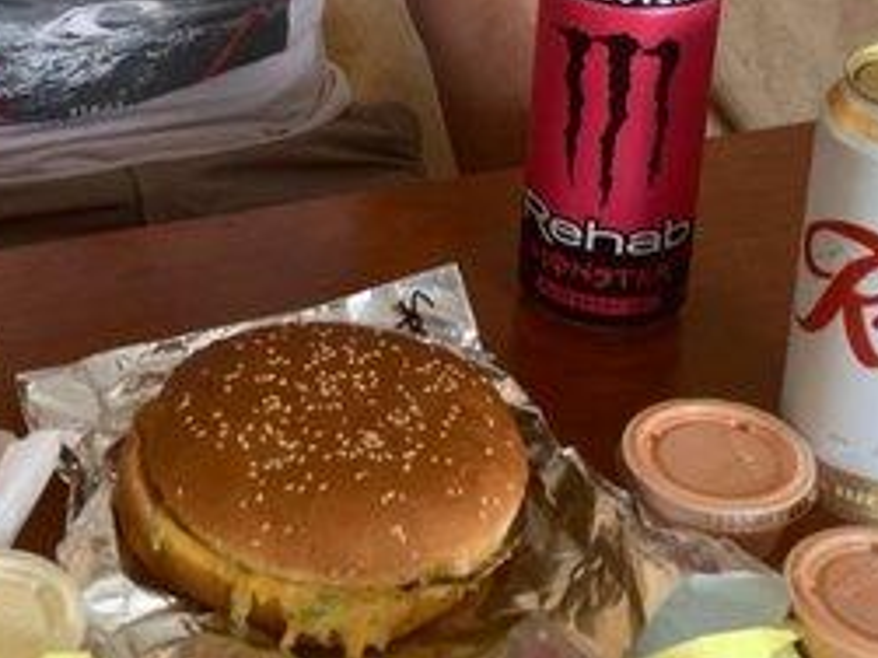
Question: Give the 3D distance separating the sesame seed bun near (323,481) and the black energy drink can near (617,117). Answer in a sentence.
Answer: In the real scene, the sesame seed bun near (323,481) and the black energy drink can near (617,117) are separated by 0.173 metres, point to point.

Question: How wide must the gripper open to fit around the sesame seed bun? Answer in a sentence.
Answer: Measured across, the sesame seed bun comes to 0.125 metres.

